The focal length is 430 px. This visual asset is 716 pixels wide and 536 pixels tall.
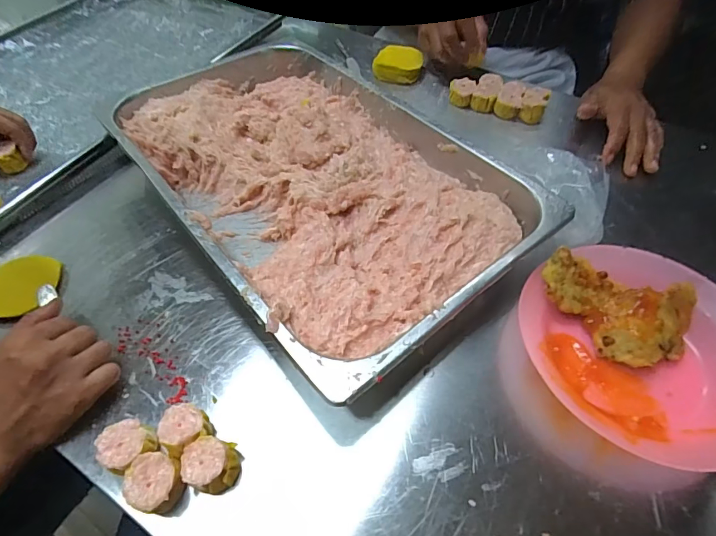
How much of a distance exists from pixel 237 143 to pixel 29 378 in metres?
0.359

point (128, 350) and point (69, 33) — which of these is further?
point (69, 33)

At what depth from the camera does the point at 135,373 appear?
1.323 ft

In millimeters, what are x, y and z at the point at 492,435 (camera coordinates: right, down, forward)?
(115, 144, 365)

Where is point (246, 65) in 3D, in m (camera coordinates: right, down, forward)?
(-0.171, -0.310, 0.652)

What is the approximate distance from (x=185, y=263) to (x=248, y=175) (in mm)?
136

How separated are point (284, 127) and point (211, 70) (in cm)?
18.1

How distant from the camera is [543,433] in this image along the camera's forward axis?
37.3cm

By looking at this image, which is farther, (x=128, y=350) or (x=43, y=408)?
(x=128, y=350)

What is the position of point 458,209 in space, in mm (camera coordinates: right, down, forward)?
(110, -64, 468)

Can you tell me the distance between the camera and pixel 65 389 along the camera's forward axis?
35.2 cm

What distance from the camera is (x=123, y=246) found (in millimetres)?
504

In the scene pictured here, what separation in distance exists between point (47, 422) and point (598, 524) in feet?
1.447

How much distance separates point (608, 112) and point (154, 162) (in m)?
0.603

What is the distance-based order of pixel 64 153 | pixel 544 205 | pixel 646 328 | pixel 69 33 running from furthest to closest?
pixel 69 33 → pixel 64 153 → pixel 544 205 → pixel 646 328

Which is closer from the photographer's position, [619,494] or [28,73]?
[619,494]

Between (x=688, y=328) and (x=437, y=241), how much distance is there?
0.841ft

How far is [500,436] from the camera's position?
0.365 meters

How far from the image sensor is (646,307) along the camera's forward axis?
0.401 metres

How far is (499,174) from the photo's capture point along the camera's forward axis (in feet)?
1.587

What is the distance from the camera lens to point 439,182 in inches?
19.99

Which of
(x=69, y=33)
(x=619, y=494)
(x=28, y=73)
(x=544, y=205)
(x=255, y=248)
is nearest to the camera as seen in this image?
(x=619, y=494)

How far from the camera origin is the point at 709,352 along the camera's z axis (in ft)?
1.305
